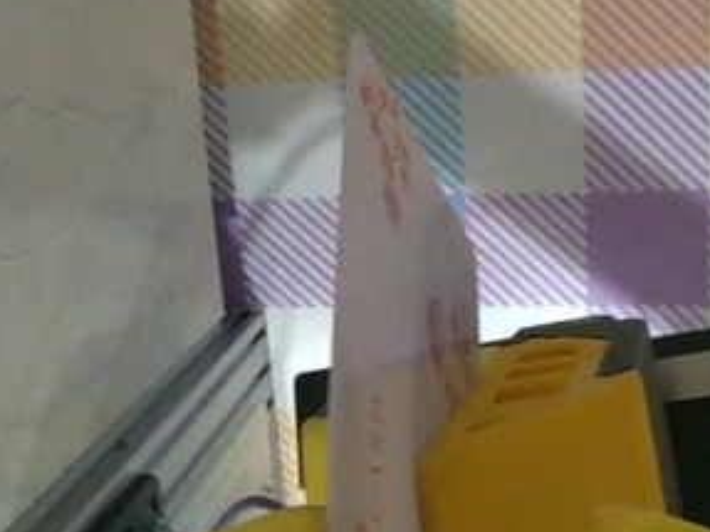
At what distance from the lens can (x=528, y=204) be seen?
0.71m

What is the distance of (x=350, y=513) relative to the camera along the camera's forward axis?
9.2 cm

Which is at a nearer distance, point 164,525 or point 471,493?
point 471,493

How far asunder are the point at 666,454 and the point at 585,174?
1.847ft

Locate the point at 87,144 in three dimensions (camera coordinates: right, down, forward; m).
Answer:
(-0.138, -0.064, 0.517)

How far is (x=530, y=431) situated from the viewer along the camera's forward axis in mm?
122

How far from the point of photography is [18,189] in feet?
1.51

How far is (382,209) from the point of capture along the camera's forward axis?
11.8 centimetres

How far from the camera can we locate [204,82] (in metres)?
0.73

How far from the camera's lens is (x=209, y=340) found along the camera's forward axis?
696mm

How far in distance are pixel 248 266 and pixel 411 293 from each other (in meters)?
0.65

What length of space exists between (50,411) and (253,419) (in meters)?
0.29

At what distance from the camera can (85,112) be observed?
0.52m

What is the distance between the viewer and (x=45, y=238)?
19.03 inches

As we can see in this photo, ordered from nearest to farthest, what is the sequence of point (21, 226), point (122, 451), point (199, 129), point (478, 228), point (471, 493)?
1. point (471, 493)
2. point (21, 226)
3. point (122, 451)
4. point (199, 129)
5. point (478, 228)

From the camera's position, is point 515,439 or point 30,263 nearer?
point 515,439

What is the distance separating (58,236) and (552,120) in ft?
1.17

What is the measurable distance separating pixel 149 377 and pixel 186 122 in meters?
0.17

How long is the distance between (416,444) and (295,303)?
2.162 ft

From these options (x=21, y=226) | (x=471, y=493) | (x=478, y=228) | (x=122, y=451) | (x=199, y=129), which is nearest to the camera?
(x=471, y=493)

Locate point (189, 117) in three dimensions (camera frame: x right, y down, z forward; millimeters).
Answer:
(-107, -98, 643)

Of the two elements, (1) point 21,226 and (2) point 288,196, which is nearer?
(1) point 21,226

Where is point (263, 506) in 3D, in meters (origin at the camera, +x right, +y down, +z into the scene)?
(-0.069, 0.185, 0.784)
